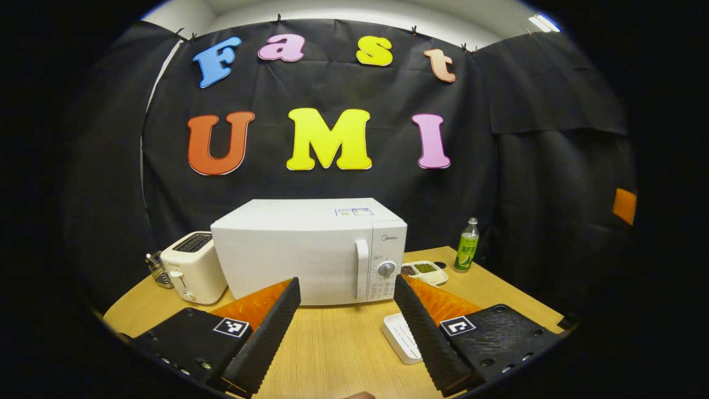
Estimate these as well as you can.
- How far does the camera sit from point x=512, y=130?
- Somewhere near 27.5 inches.
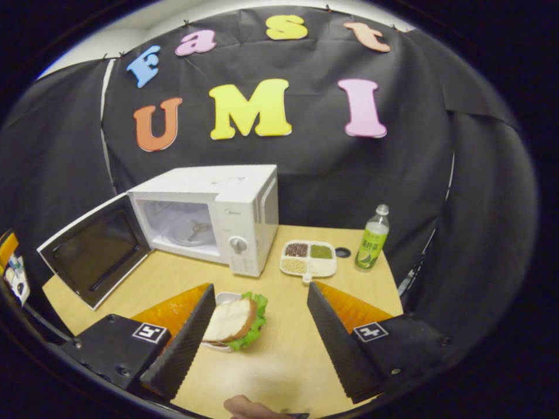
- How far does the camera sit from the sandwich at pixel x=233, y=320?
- Somewhere near 9.2 inches.
